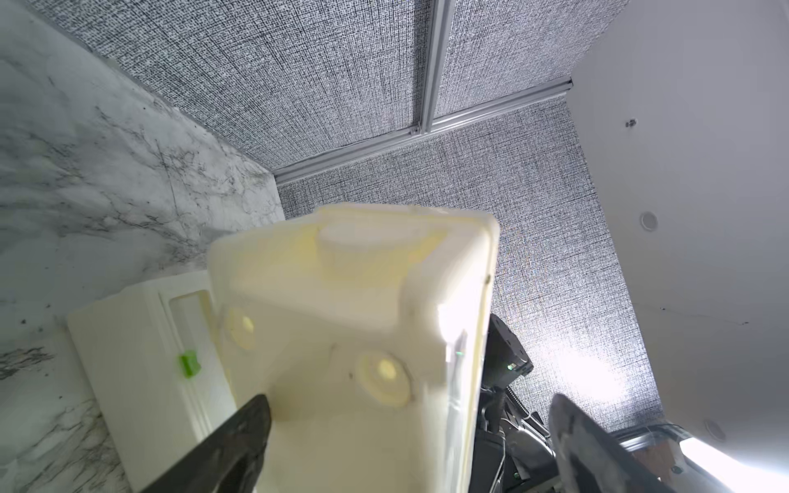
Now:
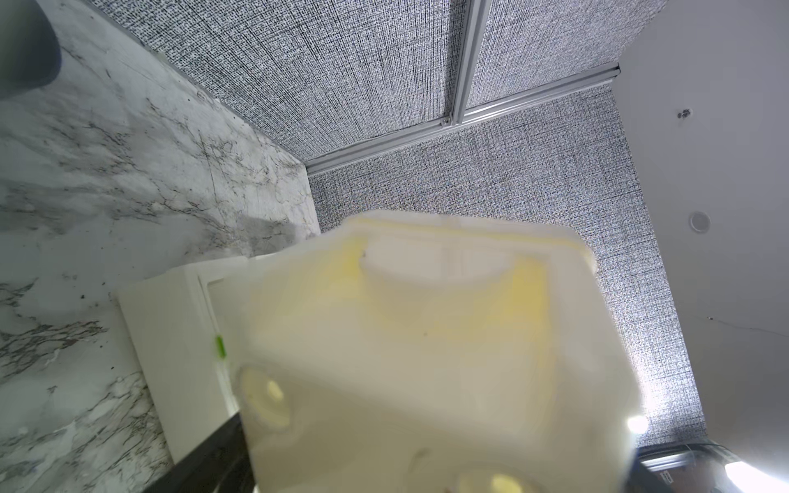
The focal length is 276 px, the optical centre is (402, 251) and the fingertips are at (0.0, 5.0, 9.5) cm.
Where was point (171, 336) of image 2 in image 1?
[128, 358]
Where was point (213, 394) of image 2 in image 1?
[178, 417]
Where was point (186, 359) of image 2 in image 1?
[146, 382]
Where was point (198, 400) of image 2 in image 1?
[160, 424]
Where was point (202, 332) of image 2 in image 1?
[164, 352]
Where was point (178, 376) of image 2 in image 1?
[137, 400]
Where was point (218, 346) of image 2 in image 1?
[182, 364]
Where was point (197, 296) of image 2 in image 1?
[158, 314]
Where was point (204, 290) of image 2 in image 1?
[165, 307]
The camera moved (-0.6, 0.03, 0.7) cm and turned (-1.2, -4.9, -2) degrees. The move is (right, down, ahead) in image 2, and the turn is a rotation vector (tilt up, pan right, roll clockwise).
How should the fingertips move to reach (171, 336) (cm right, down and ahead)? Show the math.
In image 1: (128, 358)
Lens distortion: small
With the camera's turn undone = (128, 358) rotated by (1.2, 4.9, 2) degrees = (170, 335)
Disparity in x = 170 − 171 = -1 px, too small to triangulate
Estimated depth ≈ 24.6 cm
Right of the camera ≈ -20.7 cm
Down from the camera ≈ 7.1 cm
Offset = (right, down, depth) − fingertips = (-20.7, 7.1, 24.6) − (0.0, 5.0, 9.5) = (-20.7, 2.1, 15.1) cm
Between the fingers? no
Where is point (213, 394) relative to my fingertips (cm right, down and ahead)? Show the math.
In image 1: (178, 417)
Lens distortion: small
With the camera's turn undone = (178, 417) rotated by (1.2, 4.9, 2) degrees = (212, 392)
Disparity in y = 392 − 394 = -2 px, too small to triangulate
Estimated depth ≈ 24.8 cm
Right of the camera ≈ -17.1 cm
Down from the camera ≈ 12.1 cm
Offset = (right, down, depth) − fingertips = (-17.1, 12.1, 24.8) − (0.0, 5.0, 9.5) = (-17.1, 7.1, 15.3) cm
Between the fingers? no
